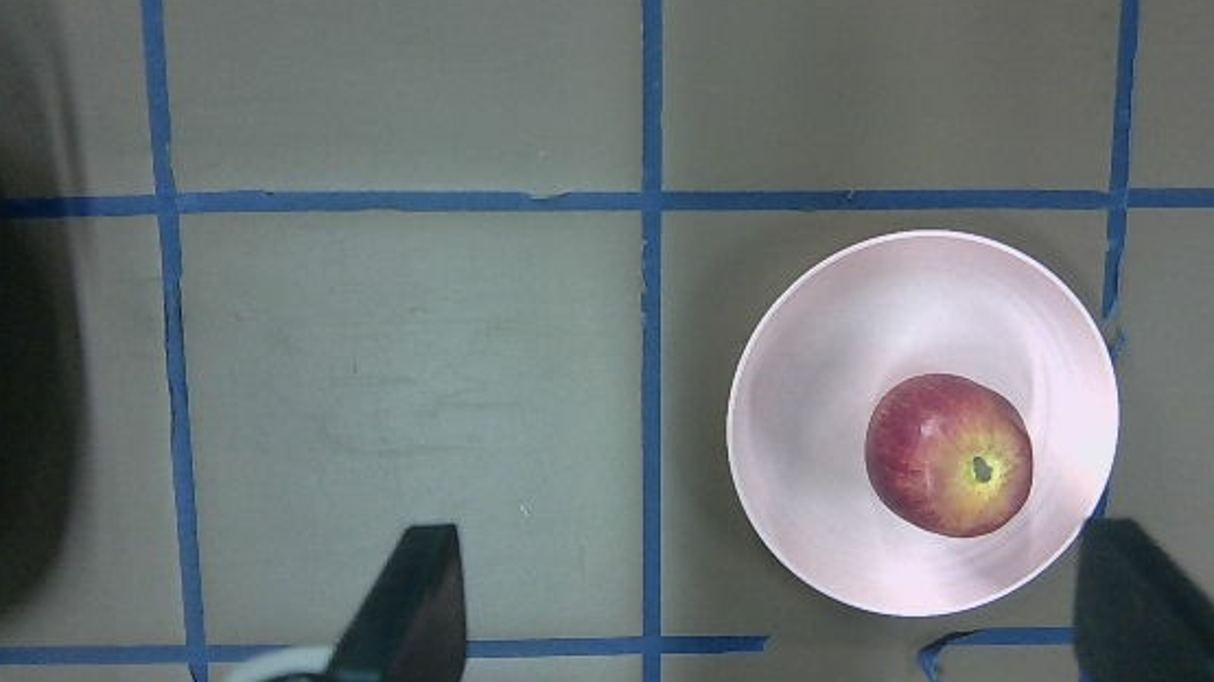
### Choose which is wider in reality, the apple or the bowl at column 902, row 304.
bowl

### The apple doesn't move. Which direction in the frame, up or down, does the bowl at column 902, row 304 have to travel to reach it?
down

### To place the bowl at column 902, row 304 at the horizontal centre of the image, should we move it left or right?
left

